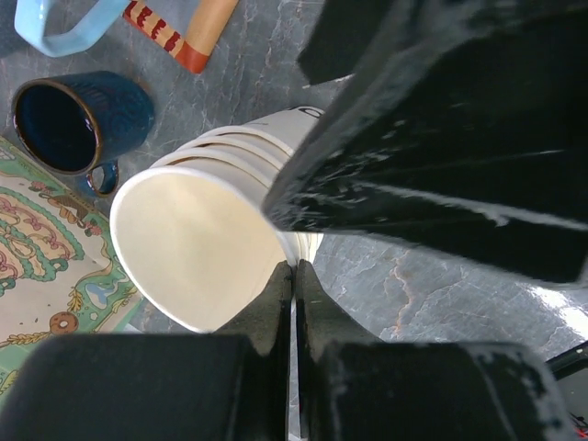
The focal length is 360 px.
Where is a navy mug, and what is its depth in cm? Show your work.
Pixel: (78, 121)
Edge pixels: (49, 168), (107, 72)
Apparent span = √((107 - 49)² + (168 - 72)²) = 112 px
Physical span ≈ 8.1 cm
Distance = focal length × physical span / apparent span = 360 × 8.1 / 112 = 26.0 cm
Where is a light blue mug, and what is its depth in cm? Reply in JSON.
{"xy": [76, 36], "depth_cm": 21.7}
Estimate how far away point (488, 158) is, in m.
0.066
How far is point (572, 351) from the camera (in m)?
0.328
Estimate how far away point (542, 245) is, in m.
0.073
